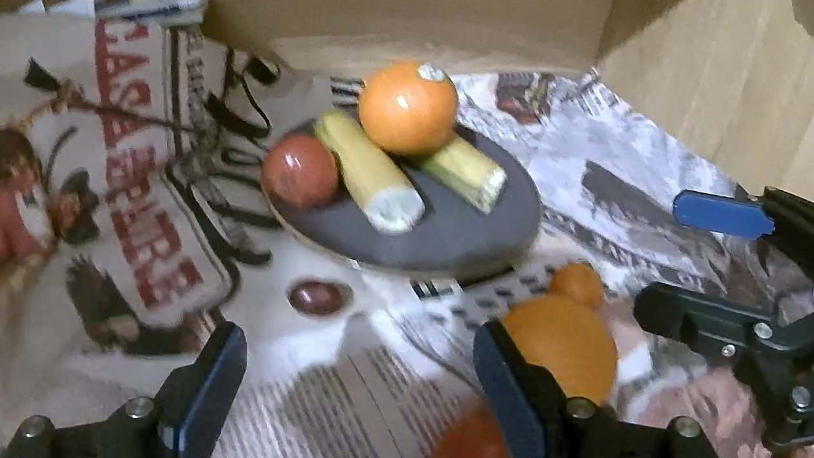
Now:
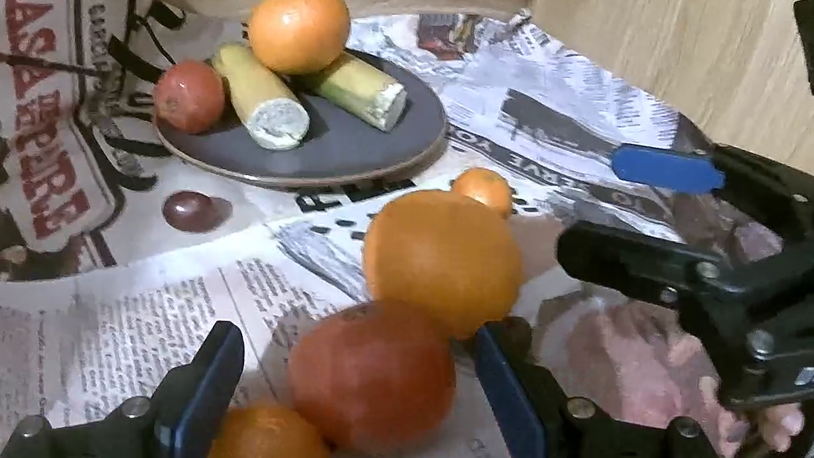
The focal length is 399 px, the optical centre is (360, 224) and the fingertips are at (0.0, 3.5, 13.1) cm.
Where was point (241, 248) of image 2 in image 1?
[367, 336]
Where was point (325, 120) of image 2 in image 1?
[430, 200]
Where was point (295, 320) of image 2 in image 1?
[427, 411]
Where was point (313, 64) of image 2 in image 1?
[424, 147]
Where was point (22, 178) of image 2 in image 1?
[119, 237]
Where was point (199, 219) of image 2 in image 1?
[326, 307]
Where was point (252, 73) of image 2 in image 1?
[365, 152]
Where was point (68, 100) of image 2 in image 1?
[163, 156]
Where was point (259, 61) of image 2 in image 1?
[369, 139]
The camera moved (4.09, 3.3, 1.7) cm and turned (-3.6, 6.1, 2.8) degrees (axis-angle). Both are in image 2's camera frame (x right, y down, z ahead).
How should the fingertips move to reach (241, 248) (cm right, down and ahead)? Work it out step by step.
Same point in image 1: (367, 336)
Lens distortion: small
Corrected for the turn = (367, 336) rotated by (3.6, -6.1, -2.8) degrees = (329, 310)
Shift in x = 329 - 241 = 88 px
Pixels from centre = 329 - 360 = -31 px
Depth = (focal length * move right - pixels from centre * move ahead) / shift = (399 * 4.09 - (-31) * 1.7) / 88 = (1631.91 - (-52.7)) / 88 = 1684.61 / 88 = 19.1 cm
Right of the camera ≈ -5.9 cm
Down from the camera ≈ 1.2 cm
Offset = (right, down, depth) - fingertips = (-5.9, 1.2, 19.1) - (0.0, 3.5, 13.1) = (-5.9, -2.3, 6.0) cm
Between the fingers? no
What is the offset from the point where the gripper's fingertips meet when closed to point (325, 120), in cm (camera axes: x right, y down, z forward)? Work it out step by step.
Same point in image 1: (430, 200)
Lens distortion: small
Corrected for the turn = (430, 200) rotated by (3.6, -6.1, -2.8) degrees = (385, 173)
Shift in x = 385 - 325 = 60 px
Pixels from centre = 385 - 360 = 25 px
Depth = (focal length * move right - pixels from centre * move ahead) / shift = (399 * 4.09 - 25 * 1.7) / 60 = (1631.91 - 42.5) / 60 = 1589.41 / 60 = 26.5 cm
Right of the camera ≈ -2.4 cm
Down from the camera ≈ -7.1 cm
Offset = (right, down, depth) - fingertips = (-2.4, -7.1, 26.5) - (0.0, 3.5, 13.1) = (-2.4, -10.6, 13.4) cm
Between the fingers? no
